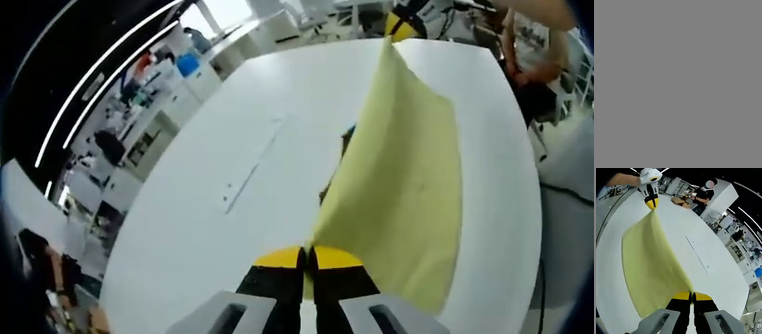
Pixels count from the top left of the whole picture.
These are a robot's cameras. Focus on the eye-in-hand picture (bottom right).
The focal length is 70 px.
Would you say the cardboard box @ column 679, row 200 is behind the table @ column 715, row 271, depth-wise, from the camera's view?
yes
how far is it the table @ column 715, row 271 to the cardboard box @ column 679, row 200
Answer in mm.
1211 millimetres
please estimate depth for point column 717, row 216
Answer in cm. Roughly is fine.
210 centimetres
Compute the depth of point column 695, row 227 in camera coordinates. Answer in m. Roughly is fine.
0.69 metres
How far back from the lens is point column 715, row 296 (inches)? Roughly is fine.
11 inches
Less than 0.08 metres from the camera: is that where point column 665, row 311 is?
yes
